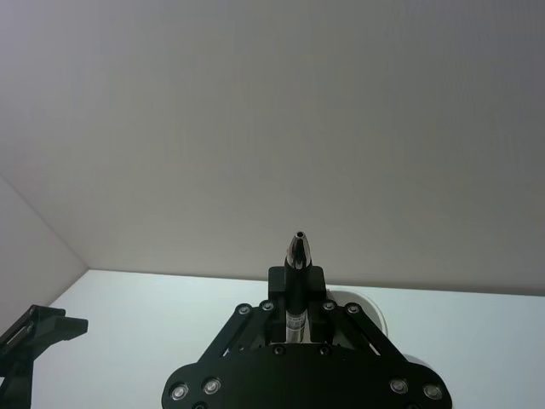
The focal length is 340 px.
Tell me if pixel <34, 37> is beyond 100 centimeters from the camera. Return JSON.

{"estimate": false}

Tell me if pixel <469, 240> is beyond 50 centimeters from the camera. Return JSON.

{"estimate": false}

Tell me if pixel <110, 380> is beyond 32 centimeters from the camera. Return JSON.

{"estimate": true}

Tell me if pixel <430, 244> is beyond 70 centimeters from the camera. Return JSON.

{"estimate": false}

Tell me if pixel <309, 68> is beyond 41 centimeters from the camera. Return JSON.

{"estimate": false}

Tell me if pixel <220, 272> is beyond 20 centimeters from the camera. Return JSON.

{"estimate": true}

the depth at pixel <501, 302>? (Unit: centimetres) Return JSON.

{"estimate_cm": 30.6}

